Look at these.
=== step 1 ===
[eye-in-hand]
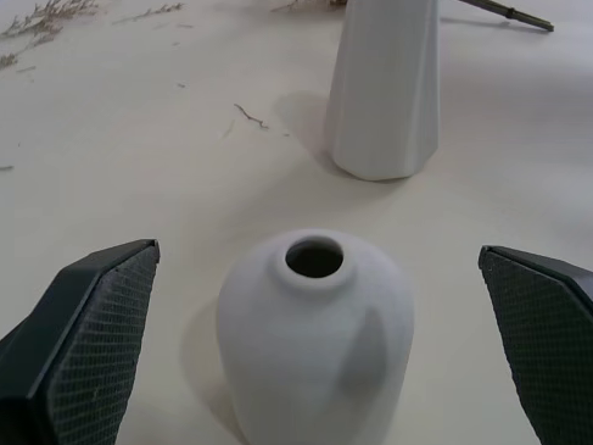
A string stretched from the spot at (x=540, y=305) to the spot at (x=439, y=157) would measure 0.278 metres.
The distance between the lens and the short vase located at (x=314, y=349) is 0.134 metres.
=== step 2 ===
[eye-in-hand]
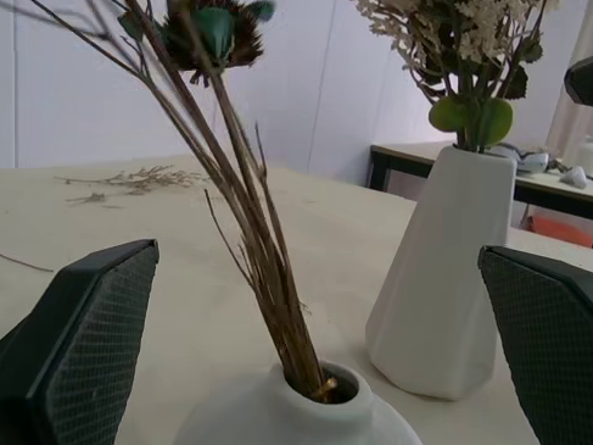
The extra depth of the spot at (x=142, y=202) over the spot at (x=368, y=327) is 0.264 metres.
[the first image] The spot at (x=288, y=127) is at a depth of 0.381 metres.
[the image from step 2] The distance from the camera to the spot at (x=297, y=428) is 0.104 metres.
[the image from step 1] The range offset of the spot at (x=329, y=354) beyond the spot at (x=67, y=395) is 0.072 metres.
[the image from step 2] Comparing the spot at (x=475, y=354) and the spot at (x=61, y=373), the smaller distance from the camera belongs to the spot at (x=61, y=373).
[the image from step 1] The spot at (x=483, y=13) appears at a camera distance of 0.544 metres.
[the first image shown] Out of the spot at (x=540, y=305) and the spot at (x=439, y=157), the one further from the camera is the spot at (x=439, y=157).
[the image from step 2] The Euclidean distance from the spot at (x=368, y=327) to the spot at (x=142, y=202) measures 0.362 metres.
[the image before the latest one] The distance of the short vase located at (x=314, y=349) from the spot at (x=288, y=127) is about 0.271 metres.
